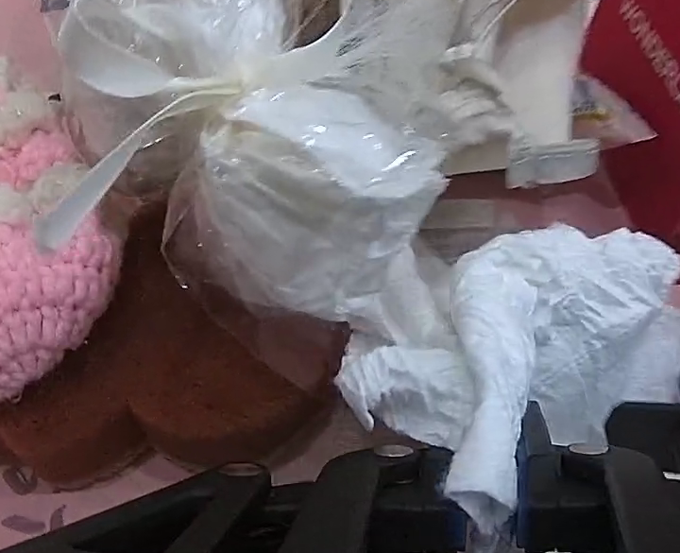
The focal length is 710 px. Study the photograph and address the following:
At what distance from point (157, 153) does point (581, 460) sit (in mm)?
108

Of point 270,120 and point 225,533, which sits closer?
point 225,533

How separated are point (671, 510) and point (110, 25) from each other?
14.1 centimetres

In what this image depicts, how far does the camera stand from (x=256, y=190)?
0.137 m

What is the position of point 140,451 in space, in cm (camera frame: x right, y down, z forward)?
(-5.6, 4.7, 18.5)

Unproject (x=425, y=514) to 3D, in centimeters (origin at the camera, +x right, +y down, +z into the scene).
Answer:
(1.1, 3.4, 9.8)

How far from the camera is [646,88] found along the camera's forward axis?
242 millimetres

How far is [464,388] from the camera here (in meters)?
0.132

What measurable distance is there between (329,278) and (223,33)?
5.7 centimetres

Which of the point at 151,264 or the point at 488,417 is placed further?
the point at 151,264

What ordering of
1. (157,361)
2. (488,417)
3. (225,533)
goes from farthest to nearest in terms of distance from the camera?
(157,361) > (488,417) > (225,533)

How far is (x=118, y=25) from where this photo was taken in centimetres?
14.3

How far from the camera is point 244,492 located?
9.3 cm

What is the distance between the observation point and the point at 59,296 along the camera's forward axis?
154 millimetres

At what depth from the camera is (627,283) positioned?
16.6 centimetres

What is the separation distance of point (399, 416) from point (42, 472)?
3.94 inches

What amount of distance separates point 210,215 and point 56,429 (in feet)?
0.230

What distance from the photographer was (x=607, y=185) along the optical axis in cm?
27.4

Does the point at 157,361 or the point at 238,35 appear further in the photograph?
the point at 157,361

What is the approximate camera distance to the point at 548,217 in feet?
0.851

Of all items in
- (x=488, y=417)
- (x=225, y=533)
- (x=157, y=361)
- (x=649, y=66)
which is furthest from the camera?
(x=649, y=66)

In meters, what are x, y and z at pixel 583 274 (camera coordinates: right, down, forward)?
(0.058, 0.000, 0.161)

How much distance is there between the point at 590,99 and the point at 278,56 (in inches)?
5.21
